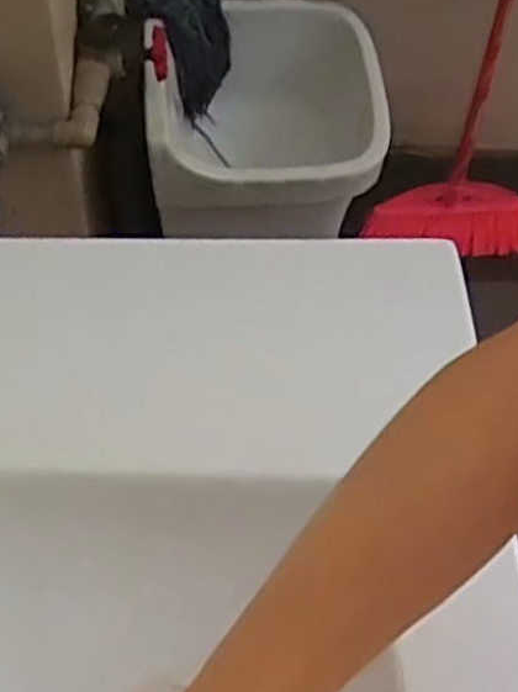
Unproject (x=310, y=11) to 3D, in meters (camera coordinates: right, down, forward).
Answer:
(0.073, -0.478, 1.220)

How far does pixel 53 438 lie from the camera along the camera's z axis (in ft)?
1.56

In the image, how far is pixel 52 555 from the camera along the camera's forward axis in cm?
48.1

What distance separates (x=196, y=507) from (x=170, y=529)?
0.067ft

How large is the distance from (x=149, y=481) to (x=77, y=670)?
120mm

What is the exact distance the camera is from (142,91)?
1042mm

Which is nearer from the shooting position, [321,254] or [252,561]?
[252,561]

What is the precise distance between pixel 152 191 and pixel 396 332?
2.051 feet

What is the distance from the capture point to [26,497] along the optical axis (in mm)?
471

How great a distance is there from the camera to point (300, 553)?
0.33 metres

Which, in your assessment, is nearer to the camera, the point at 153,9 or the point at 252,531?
the point at 252,531

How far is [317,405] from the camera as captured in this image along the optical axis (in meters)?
0.57

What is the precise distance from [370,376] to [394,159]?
0.98 metres

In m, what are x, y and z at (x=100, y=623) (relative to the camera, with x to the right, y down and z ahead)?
(-0.091, 0.160, 0.490)

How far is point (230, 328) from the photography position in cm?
56.2

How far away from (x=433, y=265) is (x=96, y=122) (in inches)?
21.82

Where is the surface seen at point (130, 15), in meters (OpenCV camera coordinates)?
(-0.168, -0.433, 1.099)

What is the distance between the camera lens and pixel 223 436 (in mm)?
574

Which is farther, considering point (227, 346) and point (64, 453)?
point (227, 346)

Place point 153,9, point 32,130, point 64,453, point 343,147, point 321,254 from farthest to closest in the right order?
point 343,147 > point 153,9 > point 32,130 > point 321,254 > point 64,453

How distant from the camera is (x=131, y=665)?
49.2 centimetres

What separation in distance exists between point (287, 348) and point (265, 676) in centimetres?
26.3

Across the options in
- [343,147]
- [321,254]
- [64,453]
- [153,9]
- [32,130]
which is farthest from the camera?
[343,147]
